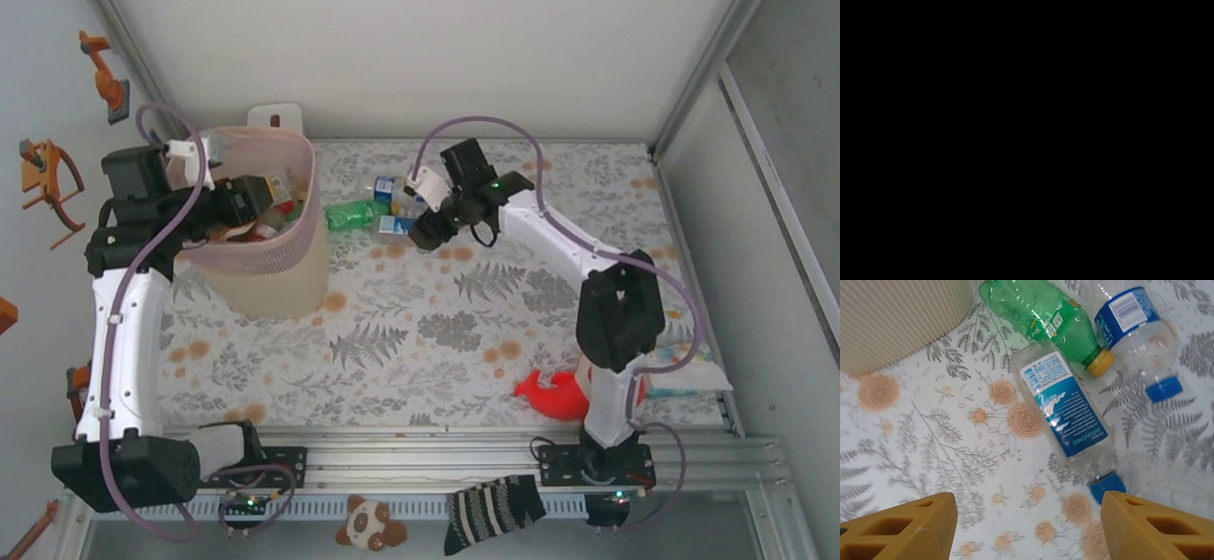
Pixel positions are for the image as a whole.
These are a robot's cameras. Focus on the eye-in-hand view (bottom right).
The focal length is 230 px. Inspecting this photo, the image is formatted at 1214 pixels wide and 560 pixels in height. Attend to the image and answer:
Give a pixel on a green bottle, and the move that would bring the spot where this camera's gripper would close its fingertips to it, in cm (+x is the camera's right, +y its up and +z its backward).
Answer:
(1041, 316), offset (1.3, 13.4, -12.8)

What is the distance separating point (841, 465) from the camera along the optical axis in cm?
24.3

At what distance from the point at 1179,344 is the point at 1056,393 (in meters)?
0.190

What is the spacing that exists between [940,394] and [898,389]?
0.050 m

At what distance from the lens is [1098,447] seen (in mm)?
194

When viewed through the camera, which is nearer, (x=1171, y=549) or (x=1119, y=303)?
(x=1171, y=549)

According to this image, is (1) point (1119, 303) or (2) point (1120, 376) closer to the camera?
(1) point (1119, 303)

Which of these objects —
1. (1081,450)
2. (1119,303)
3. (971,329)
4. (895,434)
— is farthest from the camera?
(971,329)

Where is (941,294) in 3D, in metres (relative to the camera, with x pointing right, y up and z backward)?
(-0.085, 0.124, -0.225)

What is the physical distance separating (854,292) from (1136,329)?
0.241 m

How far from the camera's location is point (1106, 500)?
0.088 m

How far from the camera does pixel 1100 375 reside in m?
0.246

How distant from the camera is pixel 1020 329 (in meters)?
0.243

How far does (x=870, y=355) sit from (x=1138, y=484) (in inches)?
12.32

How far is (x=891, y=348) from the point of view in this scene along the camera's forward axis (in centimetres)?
24.5

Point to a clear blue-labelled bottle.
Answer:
[1067, 411]

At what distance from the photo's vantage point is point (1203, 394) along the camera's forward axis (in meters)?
0.262

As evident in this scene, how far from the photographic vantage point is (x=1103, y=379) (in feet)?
0.870

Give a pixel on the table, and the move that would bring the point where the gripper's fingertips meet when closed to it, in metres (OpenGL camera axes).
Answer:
(927, 455), offset (-0.107, -0.004, -0.152)

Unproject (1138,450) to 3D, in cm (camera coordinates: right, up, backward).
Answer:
(12.0, -3.4, -24.7)
